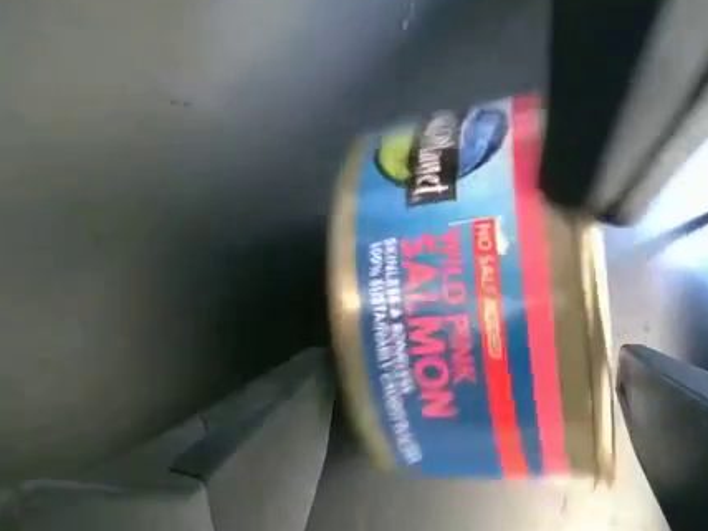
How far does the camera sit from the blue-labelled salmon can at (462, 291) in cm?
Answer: 8.4
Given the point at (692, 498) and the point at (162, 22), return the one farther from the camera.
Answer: point at (162, 22)
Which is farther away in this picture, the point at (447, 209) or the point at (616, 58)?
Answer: point at (447, 209)
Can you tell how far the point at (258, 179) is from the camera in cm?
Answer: 14.6
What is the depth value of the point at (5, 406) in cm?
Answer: 10.5
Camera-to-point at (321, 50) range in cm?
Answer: 17.3
